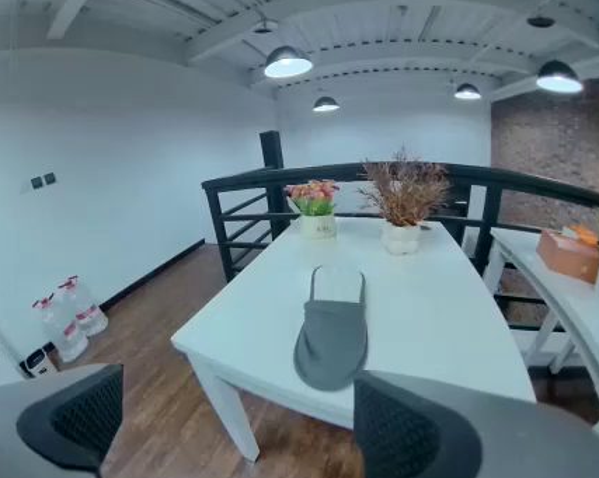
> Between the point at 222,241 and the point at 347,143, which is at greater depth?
the point at 347,143
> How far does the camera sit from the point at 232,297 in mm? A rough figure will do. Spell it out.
four hundred seventy-one millimetres
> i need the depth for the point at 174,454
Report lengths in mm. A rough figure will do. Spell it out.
five hundred fifty-eight millimetres
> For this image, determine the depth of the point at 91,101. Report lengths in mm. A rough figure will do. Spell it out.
one thousand three hundred forty-one millimetres
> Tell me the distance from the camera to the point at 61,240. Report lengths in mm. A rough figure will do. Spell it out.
one thousand one hundred forty-eight millimetres
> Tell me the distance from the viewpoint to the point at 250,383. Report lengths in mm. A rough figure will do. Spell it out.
two hundred eighty-six millimetres
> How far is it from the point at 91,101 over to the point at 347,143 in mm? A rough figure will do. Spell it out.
five thousand two hundred eighty-five millimetres
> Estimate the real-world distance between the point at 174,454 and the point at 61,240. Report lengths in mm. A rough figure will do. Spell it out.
one thousand nine hundred ninety-one millimetres
